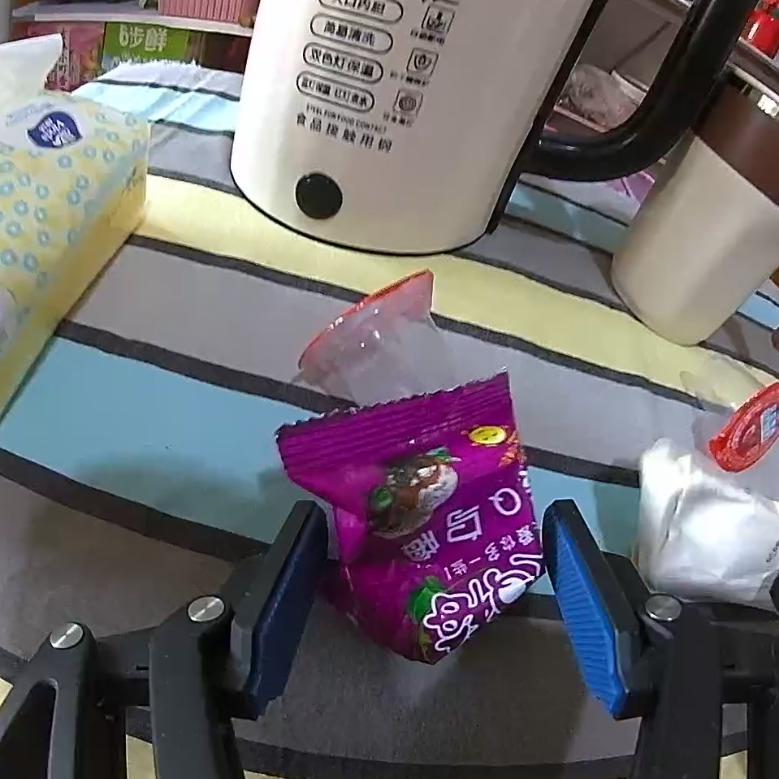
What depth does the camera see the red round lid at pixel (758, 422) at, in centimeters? 18.4
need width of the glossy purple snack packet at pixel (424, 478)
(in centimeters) 4.3
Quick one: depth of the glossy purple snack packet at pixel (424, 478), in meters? 0.099
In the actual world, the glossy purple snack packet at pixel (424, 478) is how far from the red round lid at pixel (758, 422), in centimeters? 16.4
